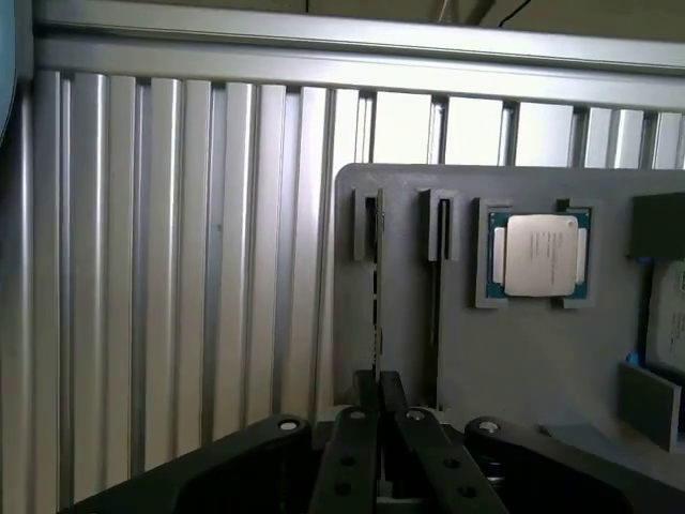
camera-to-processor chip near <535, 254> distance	21.3 centimetres
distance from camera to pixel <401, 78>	22.6 centimetres
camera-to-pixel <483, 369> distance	23.1 centimetres
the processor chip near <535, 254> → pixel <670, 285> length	7.0 centimetres
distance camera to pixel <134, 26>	21.7 centimetres
